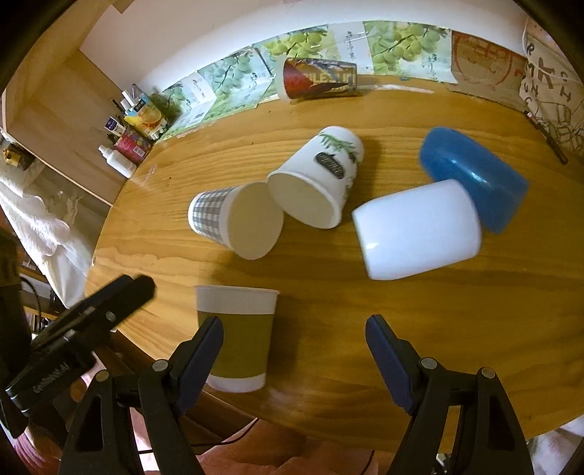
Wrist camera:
Please tell me the depth of the checked cup at (234, 219) as seen from the camera.
roughly 175 millimeters
the wooden table at (402, 311) further from lens than the red printed cup at (318, 79)
True or false?
false
Which has the larger distance to the camera, pixel (326, 263) or the blue cup at (471, 175)?
pixel (326, 263)
From this vantage point, how far off is the leaf-print cup at (318, 179)?
roughly 157 millimeters
